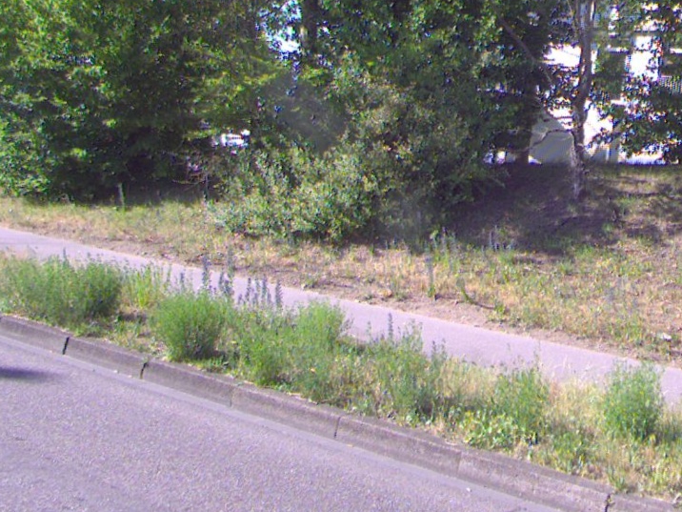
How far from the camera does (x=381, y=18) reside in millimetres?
16218

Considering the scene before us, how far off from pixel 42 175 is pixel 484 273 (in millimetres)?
9363

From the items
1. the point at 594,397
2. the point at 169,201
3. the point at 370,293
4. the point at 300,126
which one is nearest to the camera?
the point at 594,397

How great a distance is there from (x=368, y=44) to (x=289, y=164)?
3.54 meters

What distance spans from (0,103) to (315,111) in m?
6.35

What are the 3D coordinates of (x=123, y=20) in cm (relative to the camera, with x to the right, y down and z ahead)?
(-379, -406, 1767)

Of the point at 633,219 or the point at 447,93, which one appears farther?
the point at 447,93

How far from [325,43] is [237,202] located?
335cm

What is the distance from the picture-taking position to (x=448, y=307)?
11287mm

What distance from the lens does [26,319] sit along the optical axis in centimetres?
905

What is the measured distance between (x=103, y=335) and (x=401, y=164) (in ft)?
21.7

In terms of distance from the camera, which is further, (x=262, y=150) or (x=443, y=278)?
(x=262, y=150)

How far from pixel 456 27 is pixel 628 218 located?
498cm

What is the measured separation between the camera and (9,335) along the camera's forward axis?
893 cm

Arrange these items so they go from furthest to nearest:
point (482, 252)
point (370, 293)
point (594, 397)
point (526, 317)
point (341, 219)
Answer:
1. point (341, 219)
2. point (482, 252)
3. point (370, 293)
4. point (526, 317)
5. point (594, 397)

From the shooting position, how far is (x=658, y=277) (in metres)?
11.4

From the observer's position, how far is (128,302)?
1004cm

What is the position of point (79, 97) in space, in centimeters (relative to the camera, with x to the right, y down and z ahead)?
(-451, -270, 1771)

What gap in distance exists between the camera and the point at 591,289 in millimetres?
11357

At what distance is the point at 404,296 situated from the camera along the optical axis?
11694mm

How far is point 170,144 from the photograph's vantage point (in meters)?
18.4

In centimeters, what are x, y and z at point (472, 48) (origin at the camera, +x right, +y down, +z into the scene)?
(237, -359, 1669)

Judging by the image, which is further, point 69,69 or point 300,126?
point 69,69
